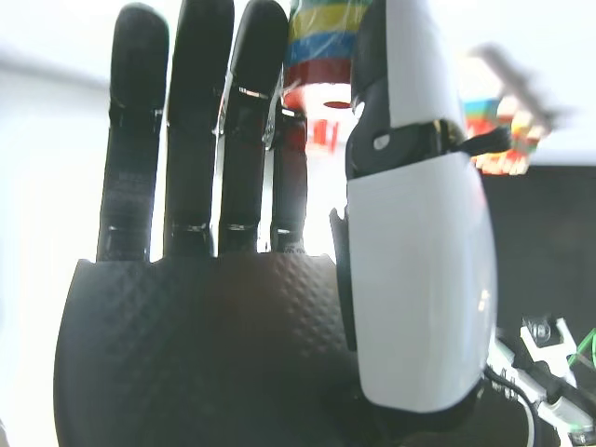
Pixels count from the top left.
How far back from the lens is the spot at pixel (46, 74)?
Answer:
~23.6 centimetres
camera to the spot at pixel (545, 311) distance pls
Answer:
~67.8 centimetres
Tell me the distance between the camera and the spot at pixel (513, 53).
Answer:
~16.2 centimetres
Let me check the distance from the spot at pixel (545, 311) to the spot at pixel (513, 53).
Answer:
~74.7 centimetres
